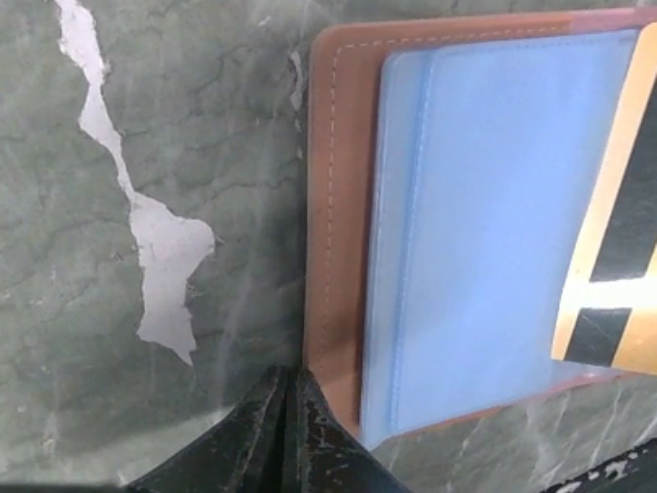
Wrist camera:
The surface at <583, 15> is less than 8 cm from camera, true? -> no
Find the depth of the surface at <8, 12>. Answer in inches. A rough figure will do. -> about 4 in
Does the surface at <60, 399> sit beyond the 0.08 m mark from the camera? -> yes
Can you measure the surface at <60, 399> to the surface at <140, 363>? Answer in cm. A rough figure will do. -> about 2 cm
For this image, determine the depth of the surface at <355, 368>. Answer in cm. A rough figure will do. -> about 15 cm
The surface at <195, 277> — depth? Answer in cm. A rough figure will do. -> about 13 cm
